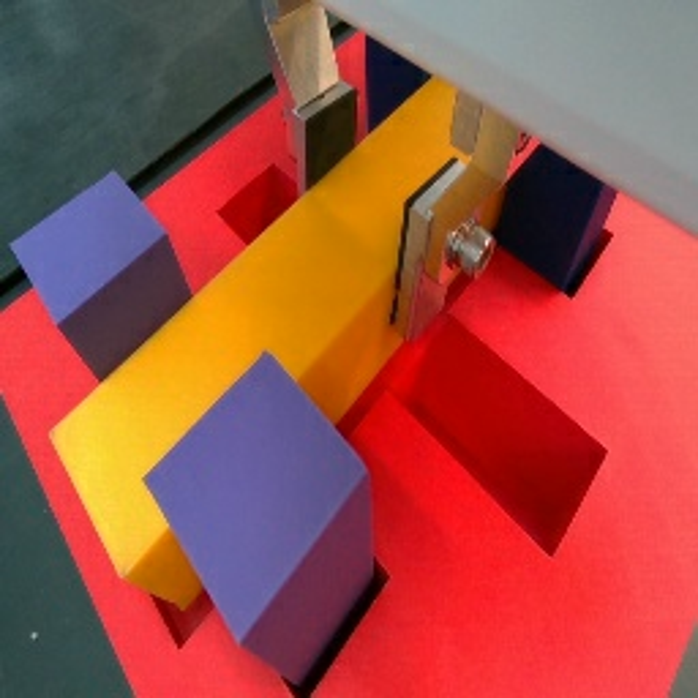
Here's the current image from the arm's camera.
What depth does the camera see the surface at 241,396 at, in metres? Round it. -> 0.09 m.
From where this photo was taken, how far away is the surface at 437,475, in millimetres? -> 132 mm.
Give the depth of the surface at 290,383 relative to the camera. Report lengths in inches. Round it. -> 3 in.
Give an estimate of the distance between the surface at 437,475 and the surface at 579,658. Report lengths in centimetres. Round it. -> 5 cm.
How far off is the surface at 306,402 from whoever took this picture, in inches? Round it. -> 3 in.
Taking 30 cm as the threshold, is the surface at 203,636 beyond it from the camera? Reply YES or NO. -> NO.
